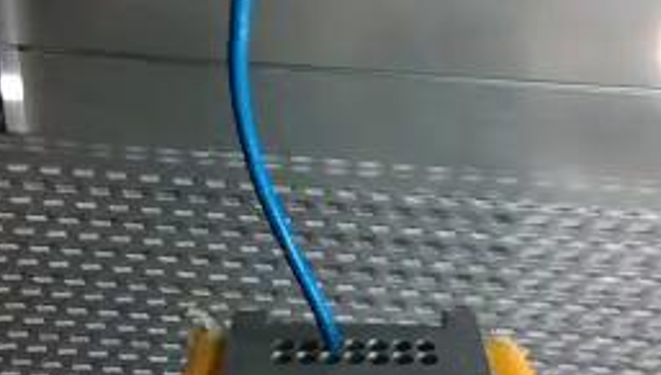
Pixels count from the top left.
Compared with point 610,26, is point 75,355 farther from the camera? (Y/N) Y
Point 345,132 is how far from the camera, in centimetres? Number only. 44.4
Quick check: how far is point 610,26 from point 75,355, in centimetres? Number only. 37.5
